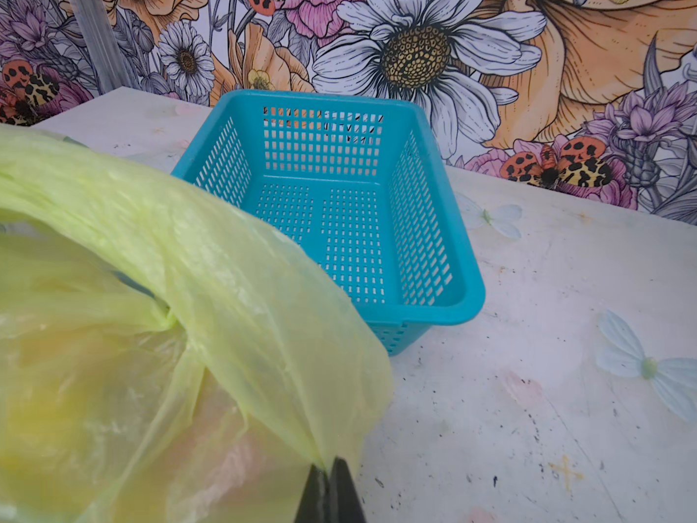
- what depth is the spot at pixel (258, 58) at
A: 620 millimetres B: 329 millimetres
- A
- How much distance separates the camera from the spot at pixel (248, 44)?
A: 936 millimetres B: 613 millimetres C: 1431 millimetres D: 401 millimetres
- B
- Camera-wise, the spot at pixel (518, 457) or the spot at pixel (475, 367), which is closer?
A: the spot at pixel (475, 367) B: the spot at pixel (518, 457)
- B
